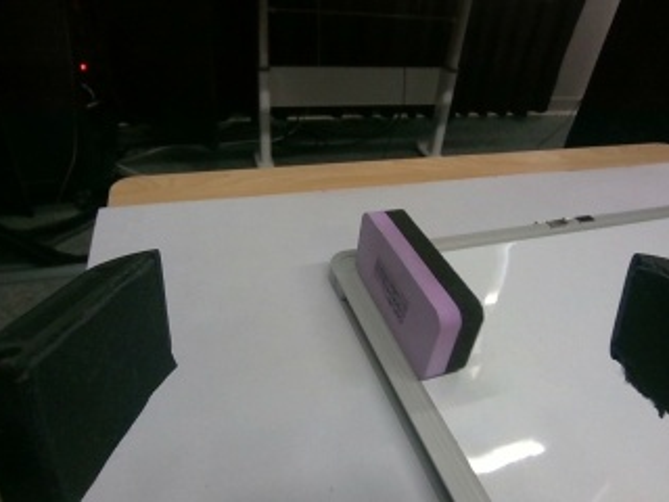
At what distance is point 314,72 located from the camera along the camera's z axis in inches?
69.79

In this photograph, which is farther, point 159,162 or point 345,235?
point 159,162

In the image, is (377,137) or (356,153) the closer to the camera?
(356,153)

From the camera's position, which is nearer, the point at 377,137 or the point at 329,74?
the point at 329,74

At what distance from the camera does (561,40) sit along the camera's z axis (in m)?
2.402

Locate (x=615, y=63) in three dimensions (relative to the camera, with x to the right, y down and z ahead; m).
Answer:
(0.906, -0.603, 1.425)

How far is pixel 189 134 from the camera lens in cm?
176.1

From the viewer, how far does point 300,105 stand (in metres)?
1.849

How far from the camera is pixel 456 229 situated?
1.316 ft

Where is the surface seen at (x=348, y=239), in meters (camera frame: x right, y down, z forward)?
(0.012, -0.010, 0.378)

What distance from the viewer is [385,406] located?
249mm

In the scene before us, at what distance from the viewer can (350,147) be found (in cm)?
211.4

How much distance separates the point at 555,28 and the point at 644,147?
6.868ft

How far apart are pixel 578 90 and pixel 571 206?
106.98 inches

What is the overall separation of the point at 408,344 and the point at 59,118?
1.271 m

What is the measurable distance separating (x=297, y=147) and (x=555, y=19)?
153.2cm

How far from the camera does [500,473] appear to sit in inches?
8.38

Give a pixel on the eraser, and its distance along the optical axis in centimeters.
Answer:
(417, 289), 24.5 centimeters
